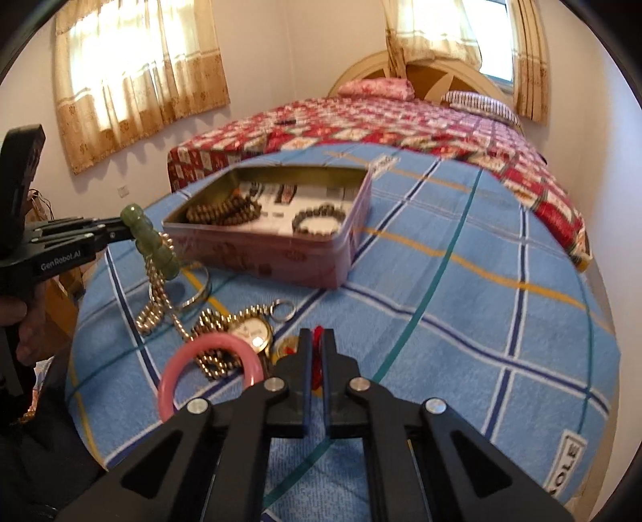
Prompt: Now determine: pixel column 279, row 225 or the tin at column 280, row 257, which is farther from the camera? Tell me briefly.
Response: pixel column 279, row 225

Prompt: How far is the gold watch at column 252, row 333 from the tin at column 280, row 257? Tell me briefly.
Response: Estimated: 6.2 cm.

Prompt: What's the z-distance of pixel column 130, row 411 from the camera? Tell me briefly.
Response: 11.5 cm from the camera.

